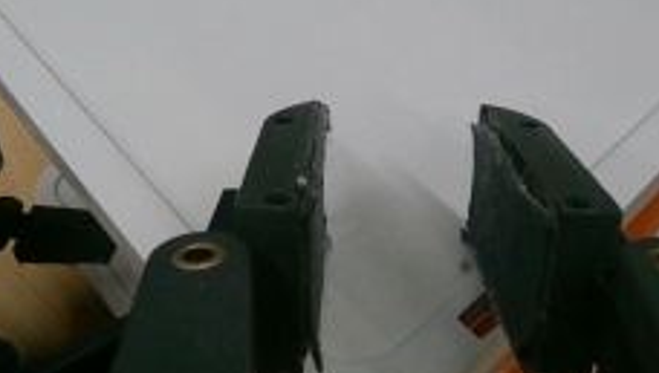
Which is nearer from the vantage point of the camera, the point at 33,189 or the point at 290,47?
the point at 290,47

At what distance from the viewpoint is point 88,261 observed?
0.28 metres

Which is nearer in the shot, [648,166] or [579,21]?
[648,166]

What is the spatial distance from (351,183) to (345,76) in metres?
0.03

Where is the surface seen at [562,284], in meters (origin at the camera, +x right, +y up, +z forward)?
(0.026, -0.011, 0.069)

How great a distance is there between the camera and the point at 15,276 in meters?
0.30

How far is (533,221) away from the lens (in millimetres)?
72

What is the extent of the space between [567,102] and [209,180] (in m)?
0.07

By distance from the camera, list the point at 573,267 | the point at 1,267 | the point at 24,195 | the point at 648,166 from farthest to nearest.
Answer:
the point at 24,195 > the point at 1,267 > the point at 648,166 > the point at 573,267

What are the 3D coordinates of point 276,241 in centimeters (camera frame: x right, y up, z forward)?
(-0.6, -0.6, 7.0)

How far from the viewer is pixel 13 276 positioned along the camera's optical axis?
0.991ft

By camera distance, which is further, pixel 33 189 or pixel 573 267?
pixel 33 189

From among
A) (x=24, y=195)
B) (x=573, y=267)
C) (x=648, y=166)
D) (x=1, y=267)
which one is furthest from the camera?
(x=24, y=195)

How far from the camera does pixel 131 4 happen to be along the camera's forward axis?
0.498 ft

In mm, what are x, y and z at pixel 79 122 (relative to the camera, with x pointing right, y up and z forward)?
(-48, 12, 123)

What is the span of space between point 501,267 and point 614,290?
0.02 meters

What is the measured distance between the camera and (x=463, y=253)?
10.5 cm

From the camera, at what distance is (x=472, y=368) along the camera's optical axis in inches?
3.74

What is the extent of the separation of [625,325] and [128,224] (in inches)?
3.08

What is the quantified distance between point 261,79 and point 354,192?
36 mm

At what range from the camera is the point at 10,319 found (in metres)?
0.29

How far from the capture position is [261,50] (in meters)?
0.14
